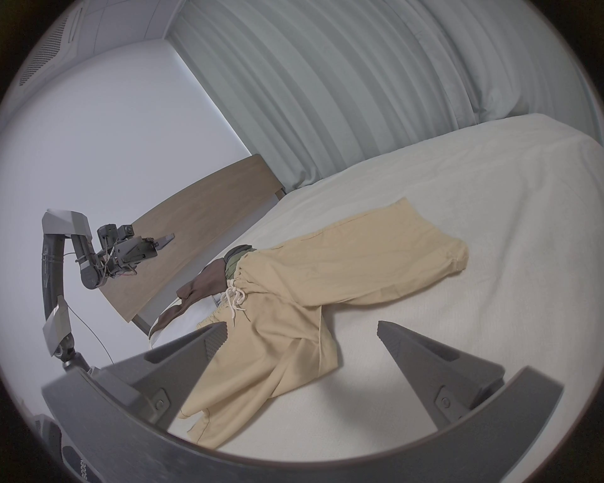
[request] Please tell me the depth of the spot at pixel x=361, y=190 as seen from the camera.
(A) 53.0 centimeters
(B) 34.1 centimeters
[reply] A
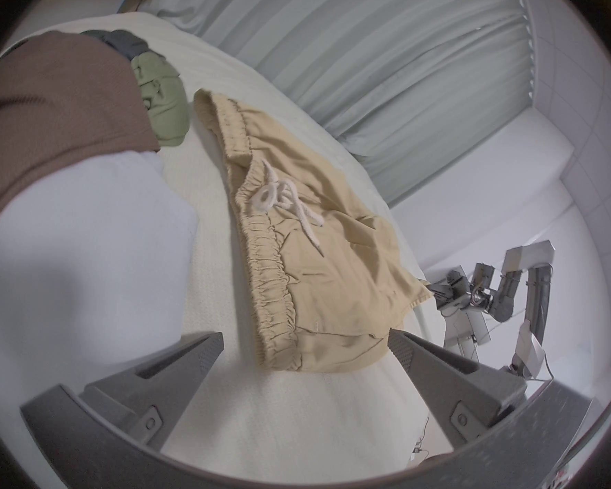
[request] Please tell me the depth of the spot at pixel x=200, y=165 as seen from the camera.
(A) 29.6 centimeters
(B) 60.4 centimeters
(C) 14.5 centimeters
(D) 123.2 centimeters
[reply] C
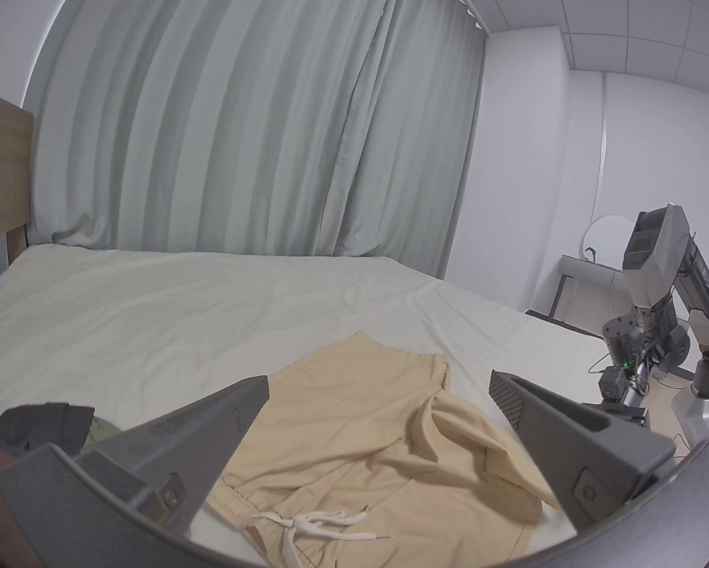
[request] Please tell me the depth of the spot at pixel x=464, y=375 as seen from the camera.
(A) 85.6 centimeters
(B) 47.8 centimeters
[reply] B
